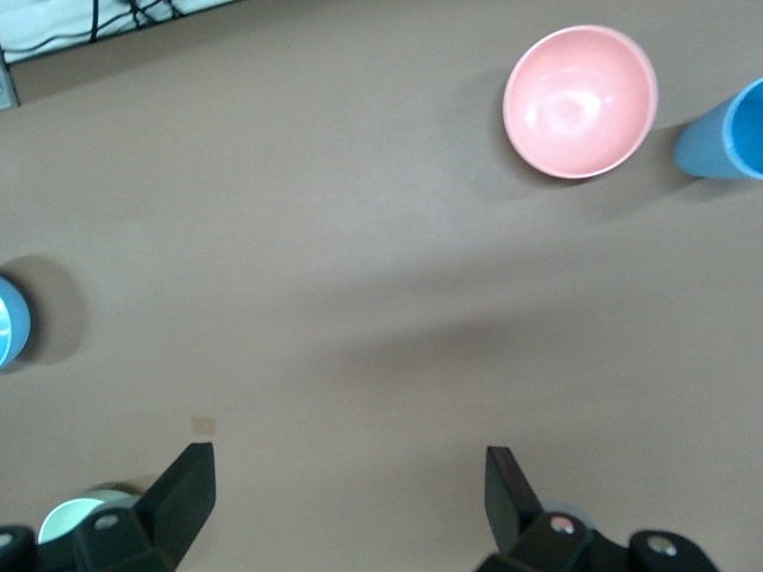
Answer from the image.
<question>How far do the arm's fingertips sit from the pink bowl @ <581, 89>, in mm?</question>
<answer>437 mm</answer>
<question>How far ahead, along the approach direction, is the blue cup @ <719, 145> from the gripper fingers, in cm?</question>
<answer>23.2 cm</answer>
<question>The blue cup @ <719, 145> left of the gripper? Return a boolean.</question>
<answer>False</answer>
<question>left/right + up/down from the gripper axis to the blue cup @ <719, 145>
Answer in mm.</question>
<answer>291 mm right, 152 mm up</answer>
